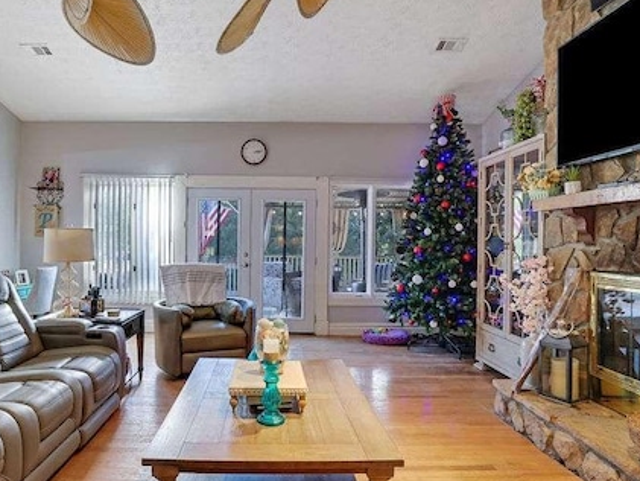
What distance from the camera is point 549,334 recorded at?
3.50 m

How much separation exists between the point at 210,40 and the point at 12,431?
12.6 feet

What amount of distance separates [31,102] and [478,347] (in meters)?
5.85

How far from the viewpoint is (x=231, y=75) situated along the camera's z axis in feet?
17.9

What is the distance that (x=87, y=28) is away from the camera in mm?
1847

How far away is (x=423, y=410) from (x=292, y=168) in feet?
12.2

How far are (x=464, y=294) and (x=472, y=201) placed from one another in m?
1.02

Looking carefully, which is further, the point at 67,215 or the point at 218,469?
the point at 67,215

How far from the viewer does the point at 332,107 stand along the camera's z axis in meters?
6.25

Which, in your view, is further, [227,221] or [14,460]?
[227,221]

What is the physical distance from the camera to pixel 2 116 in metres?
5.88

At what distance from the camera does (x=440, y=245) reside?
579 centimetres

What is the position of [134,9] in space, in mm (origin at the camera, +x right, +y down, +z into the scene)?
(-707, -877, 1878)

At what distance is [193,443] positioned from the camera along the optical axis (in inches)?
78.4

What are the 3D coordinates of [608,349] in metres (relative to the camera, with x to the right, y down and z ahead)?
(1.79, 0.68, 3.40)

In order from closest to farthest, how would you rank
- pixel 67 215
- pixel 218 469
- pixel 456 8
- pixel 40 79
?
1. pixel 218 469
2. pixel 456 8
3. pixel 40 79
4. pixel 67 215

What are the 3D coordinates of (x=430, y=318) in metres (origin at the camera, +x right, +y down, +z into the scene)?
(1.20, 0.86, 5.78)

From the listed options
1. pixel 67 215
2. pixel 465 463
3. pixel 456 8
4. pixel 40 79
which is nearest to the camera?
pixel 465 463

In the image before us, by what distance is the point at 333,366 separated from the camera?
10.6 ft

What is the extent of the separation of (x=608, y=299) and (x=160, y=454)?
2.87 meters

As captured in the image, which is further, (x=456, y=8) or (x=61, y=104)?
(x=61, y=104)

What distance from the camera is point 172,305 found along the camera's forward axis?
486cm

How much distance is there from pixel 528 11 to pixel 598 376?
3129 mm
